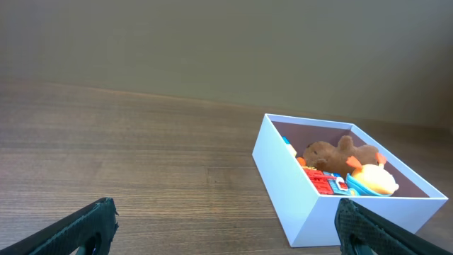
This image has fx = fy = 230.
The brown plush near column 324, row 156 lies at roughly 37 cm from the camera.
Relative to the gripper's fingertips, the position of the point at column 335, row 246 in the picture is lower.
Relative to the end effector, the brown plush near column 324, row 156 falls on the right.
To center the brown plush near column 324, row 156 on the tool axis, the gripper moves 16 cm right and 13 cm down.
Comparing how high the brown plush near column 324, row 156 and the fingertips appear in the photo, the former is higher.
